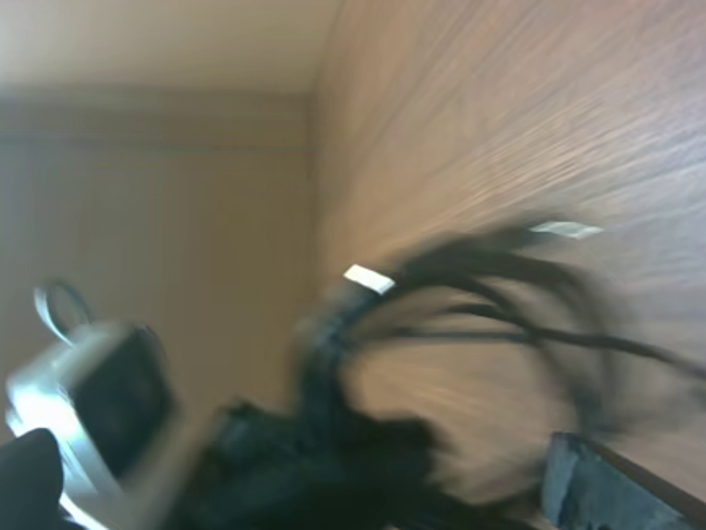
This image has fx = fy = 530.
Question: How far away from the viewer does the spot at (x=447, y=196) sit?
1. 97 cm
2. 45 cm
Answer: 2. 45 cm

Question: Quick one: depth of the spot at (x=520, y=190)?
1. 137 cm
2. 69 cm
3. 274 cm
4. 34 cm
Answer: 4. 34 cm

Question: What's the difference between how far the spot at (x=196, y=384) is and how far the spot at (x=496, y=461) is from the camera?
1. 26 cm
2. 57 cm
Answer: 2. 57 cm

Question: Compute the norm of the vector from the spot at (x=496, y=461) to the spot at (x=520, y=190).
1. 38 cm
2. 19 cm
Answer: 2. 19 cm

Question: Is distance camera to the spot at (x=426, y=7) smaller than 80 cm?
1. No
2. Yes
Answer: 2. Yes

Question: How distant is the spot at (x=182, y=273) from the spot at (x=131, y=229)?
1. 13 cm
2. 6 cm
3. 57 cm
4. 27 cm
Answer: 1. 13 cm

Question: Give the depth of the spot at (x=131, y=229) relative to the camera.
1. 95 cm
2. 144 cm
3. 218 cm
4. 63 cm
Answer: 1. 95 cm

